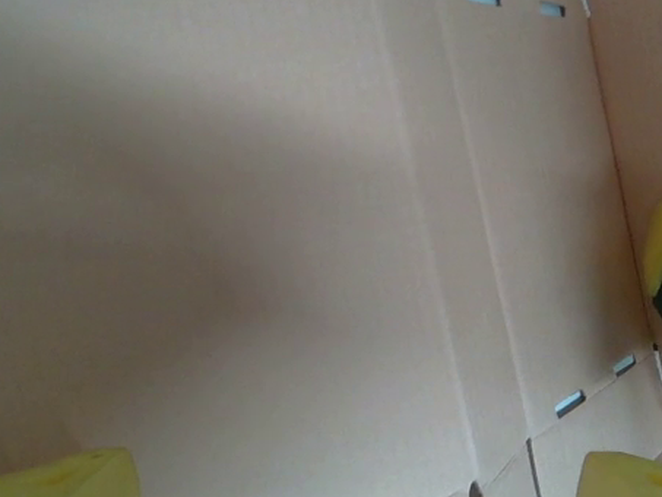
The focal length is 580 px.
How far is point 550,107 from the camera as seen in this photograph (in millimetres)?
217

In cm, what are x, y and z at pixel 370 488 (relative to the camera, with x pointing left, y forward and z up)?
(-1.0, 14.1, -5.9)

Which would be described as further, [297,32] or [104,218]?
[297,32]

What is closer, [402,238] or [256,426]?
[256,426]

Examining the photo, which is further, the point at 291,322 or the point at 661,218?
the point at 661,218

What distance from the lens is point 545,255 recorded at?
202mm

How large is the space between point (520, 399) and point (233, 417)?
0.340ft

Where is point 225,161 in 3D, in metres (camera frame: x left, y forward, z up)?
(0.023, 0.128, 0.019)

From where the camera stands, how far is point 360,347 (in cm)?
14.4

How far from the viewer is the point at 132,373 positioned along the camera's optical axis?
0.109m

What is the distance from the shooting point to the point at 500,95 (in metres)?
0.198

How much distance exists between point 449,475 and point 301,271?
0.074 metres

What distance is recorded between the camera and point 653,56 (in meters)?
0.222

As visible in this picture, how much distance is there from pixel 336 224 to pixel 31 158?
0.226 feet

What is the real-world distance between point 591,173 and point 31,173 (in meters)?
0.204

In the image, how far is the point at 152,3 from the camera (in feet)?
0.405

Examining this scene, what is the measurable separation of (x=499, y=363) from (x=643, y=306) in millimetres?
107

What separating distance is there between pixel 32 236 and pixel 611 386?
0.678 feet

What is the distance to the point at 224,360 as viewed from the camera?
0.398ft

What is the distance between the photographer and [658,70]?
222 mm

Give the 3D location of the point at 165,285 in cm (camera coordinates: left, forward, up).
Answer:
(3.3, 11.6, -0.7)

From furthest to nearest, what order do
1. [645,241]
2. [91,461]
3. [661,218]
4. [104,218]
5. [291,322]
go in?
[645,241] → [661,218] → [291,322] → [104,218] → [91,461]

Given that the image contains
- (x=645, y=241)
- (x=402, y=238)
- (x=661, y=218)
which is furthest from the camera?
(x=645, y=241)
